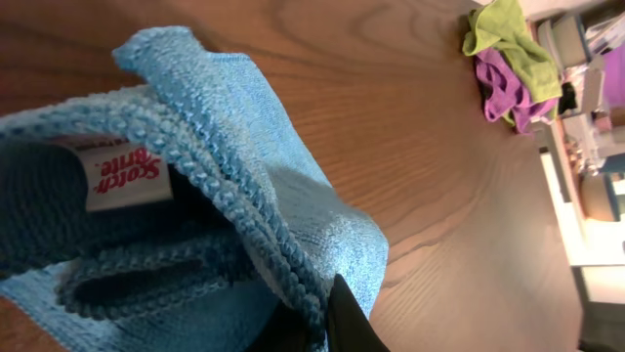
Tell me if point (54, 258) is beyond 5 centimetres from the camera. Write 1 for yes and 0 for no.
1
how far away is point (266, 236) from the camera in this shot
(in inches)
Its depth is about 3.0 inches.
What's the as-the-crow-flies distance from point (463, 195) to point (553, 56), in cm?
Around 94.4 centimetres, point to point.
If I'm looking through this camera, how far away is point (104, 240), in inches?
Close to 3.9 inches.
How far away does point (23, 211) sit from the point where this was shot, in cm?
I'd say 8.9 centimetres.
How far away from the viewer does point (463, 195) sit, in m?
Roughly 0.431 metres.
